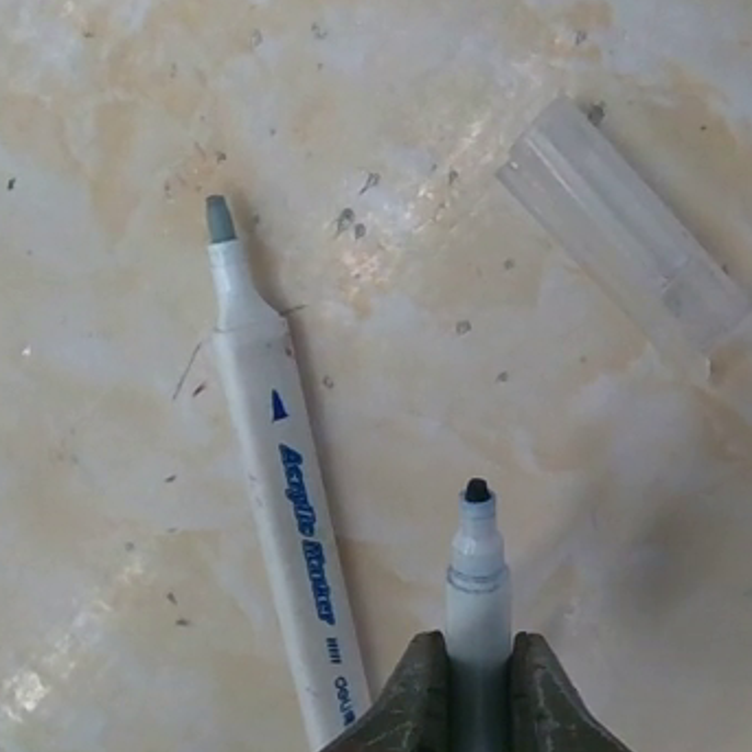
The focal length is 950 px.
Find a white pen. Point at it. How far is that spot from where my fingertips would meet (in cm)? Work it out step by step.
Where the fingertips would meet: pixel (486, 651), depth ≈ 14.9 cm
White pen: pixel (255, 360), depth ≈ 15.1 cm
Ahead = object depth − fingertip depth = 15.1 − 14.9 = 0.2 cm
Right of the fingertips ≈ -3.7 cm
Down from the fingertips ≈ -4.6 cm
Distance = √(ahead² + right² + down²) = √(0.2² + (-3.7)² + (-4.6)²) = 5.9 cm
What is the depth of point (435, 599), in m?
0.172
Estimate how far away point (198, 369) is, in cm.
16.5
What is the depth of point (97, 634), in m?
0.191
